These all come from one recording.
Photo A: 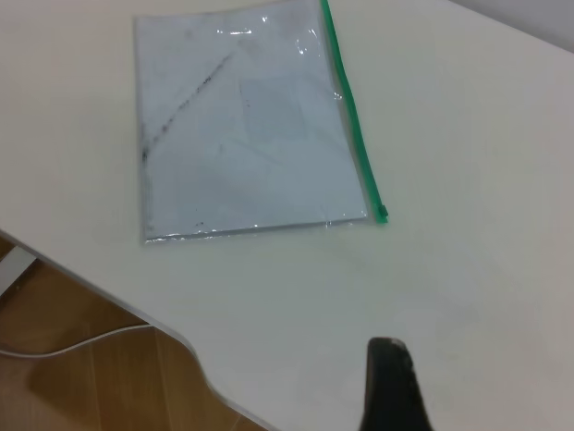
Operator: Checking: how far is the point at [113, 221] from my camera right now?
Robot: 52.4 centimeters.
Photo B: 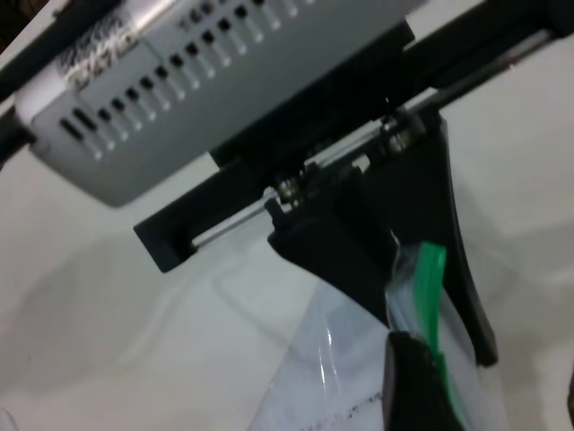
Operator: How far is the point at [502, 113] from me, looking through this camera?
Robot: 36.0 centimeters.
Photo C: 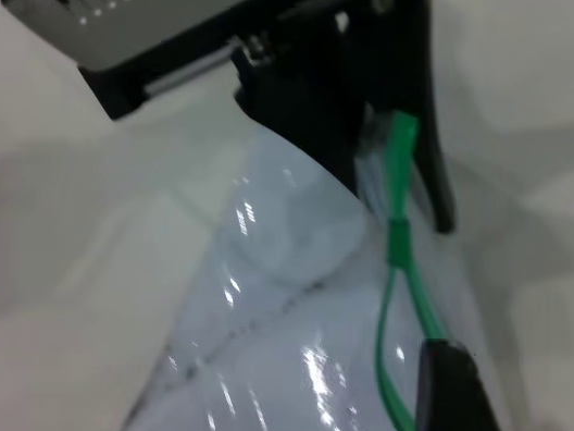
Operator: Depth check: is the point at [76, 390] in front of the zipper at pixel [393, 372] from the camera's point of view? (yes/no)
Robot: No.
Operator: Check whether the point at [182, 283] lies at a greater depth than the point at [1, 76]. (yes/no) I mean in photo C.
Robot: No.
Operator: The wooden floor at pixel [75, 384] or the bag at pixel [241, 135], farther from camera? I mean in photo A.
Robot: The wooden floor.
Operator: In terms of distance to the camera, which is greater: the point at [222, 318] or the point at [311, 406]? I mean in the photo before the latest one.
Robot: The point at [222, 318].
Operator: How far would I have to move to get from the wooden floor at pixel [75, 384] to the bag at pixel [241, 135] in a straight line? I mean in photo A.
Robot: 73.6 centimeters.
